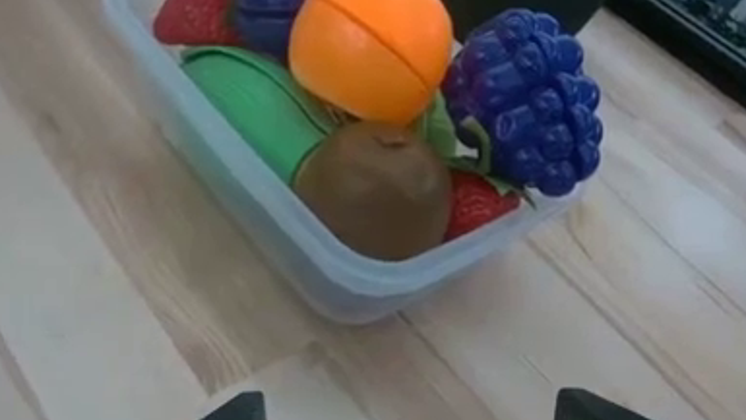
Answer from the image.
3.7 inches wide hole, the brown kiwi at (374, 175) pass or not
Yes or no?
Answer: yes
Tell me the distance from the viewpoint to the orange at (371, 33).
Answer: 18.8 centimetres
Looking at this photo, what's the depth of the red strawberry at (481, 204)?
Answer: 20.9 centimetres
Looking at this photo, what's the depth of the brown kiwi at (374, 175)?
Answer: 18.5 centimetres
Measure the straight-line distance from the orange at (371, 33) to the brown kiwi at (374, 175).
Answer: 4.3 centimetres
